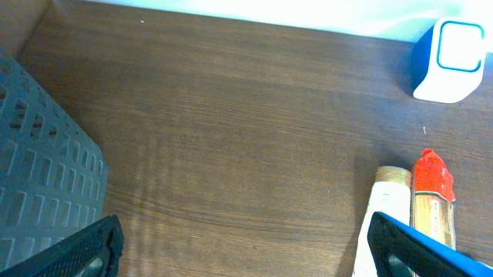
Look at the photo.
Still short of the grey crate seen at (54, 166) after the jaws advance 40 centimetres straight ahead? Yes or no?
no
How far do I need to slide sideways to line up with the grey crate? In centimetres, please. Roughly is fine. Don't use digits.
twenty-one centimetres to the left
